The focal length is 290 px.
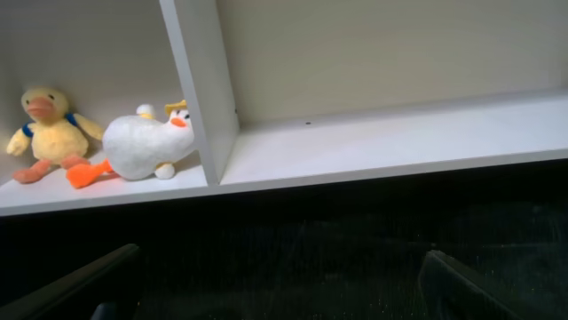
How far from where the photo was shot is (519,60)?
451mm

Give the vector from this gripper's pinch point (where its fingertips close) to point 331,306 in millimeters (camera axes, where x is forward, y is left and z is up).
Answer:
(171, -45, -103)

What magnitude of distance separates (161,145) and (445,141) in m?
0.34

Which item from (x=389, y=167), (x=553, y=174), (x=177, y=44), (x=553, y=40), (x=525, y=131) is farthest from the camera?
(x=553, y=40)

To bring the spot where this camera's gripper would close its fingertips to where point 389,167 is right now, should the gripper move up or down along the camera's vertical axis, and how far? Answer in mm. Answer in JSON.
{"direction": "up", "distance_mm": 25}

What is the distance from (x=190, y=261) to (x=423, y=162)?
11.49 inches

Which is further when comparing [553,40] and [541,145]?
[553,40]

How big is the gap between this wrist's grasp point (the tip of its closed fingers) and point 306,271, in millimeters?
228

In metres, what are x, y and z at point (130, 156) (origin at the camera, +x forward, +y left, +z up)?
(0.334, 0.176, 0.008)

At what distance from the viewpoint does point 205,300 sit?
29.5 cm

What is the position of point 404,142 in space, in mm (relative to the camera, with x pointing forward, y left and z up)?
(364, -153, 25)

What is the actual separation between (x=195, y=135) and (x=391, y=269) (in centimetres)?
24.5

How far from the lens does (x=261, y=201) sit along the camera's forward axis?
1.416 feet

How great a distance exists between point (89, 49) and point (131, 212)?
24.6 centimetres

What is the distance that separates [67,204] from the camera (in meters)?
0.33

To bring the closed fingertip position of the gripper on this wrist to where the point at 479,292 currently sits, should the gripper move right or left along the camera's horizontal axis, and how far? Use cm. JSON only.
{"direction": "right", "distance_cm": 4.8}

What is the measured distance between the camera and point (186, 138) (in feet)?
1.12

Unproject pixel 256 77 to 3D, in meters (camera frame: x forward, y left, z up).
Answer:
(0.451, 0.041, 0.132)

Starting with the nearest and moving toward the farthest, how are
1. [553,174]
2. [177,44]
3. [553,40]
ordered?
[177,44] → [553,174] → [553,40]

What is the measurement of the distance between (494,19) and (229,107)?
1.350 ft

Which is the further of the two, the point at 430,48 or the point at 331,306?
the point at 430,48

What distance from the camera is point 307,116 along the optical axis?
1.583 feet

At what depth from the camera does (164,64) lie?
420mm

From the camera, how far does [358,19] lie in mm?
420

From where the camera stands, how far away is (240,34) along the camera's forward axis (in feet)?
1.39

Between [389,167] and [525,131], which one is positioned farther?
[525,131]

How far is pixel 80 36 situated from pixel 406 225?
19.66 inches
